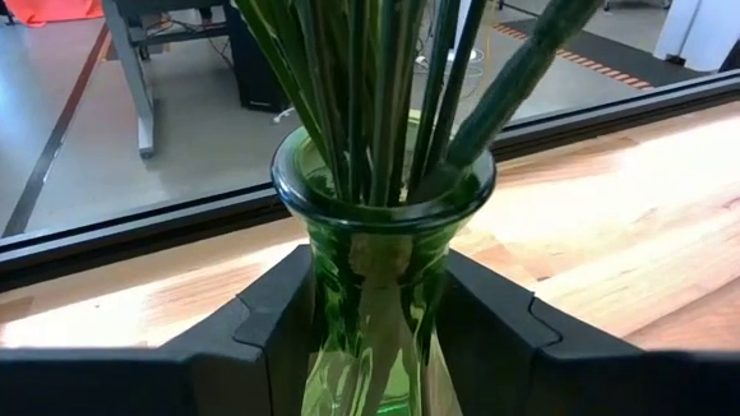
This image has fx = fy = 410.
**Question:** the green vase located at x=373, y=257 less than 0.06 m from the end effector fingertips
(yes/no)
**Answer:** yes

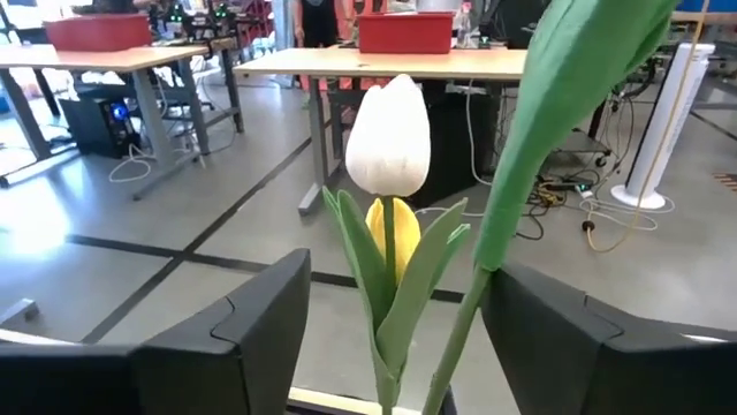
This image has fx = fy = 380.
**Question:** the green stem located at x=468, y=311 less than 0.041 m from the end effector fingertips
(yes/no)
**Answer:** yes

